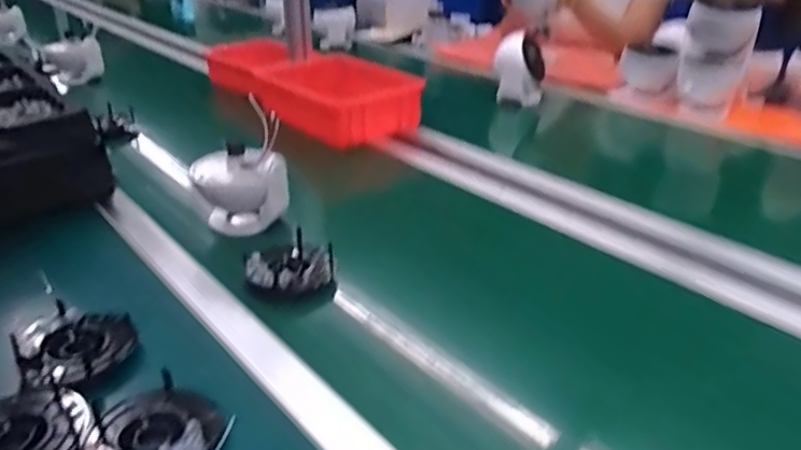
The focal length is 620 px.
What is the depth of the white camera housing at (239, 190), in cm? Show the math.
Edges: (188, 176), (287, 176)
Real size ≈ 13.0 cm
Size in the image = 287 − 188 = 99 px
Depth = focal length × real size ÷ size in the image = 620 × 13.0 ÷ 99 = 81.4 cm
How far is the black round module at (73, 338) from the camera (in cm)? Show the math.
Edges: (8, 336), (138, 336)
Real size ≈ 12.1 cm
Size in the image = 138 − 8 = 130 px
Depth = focal length × real size ÷ size in the image = 620 × 12.1 ÷ 130 = 57.7 cm
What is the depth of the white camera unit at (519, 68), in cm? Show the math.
Edges: (522, 30), (522, 106)
Real size ≈ 16.1 cm
Size in the image = 106 − 30 = 76 px
Depth = focal length × real size ÷ size in the image = 620 × 16.1 ÷ 76 = 131.3 cm
